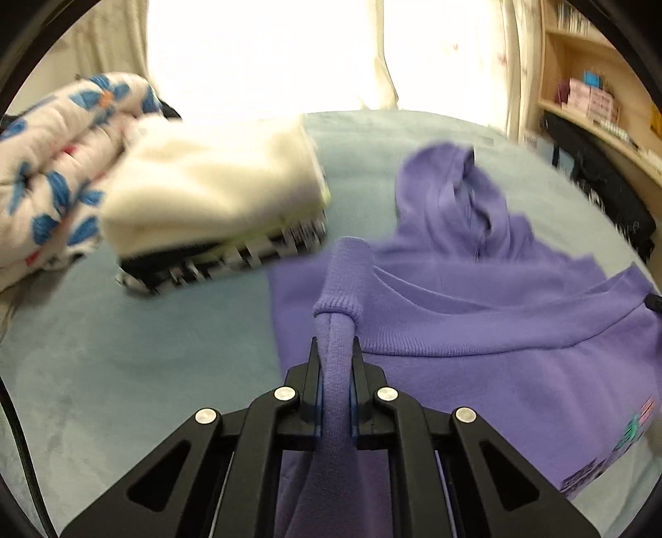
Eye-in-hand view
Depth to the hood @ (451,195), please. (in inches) 12.5 in
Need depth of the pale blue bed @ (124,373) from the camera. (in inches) 7.7 in
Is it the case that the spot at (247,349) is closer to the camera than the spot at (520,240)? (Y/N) Y
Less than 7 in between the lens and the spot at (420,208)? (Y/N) N
